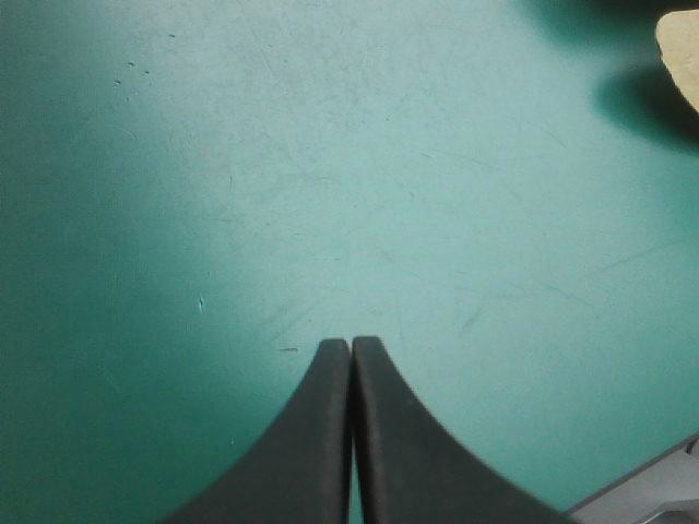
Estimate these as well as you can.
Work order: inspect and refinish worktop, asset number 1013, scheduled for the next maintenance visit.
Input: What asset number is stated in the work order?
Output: The asset number stated is 1013.
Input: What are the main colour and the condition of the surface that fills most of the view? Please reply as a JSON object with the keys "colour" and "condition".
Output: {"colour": "green", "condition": "scratched and marked"}
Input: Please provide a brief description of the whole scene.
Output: A green surface with scratches and small dark marks fills most of the view, with a glossy reflection of light across it. Part of a tan object with a curved edge is visible at the upper right, and a grey area lies beyond the surface at the lower right. The dark, tapering jaws of the gripper extend up from the bottom edge.
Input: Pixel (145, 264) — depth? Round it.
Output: about 28 cm
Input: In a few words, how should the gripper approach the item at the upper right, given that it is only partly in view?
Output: Reposition the camera first, then approach slowly.
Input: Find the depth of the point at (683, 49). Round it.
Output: about 32 cm
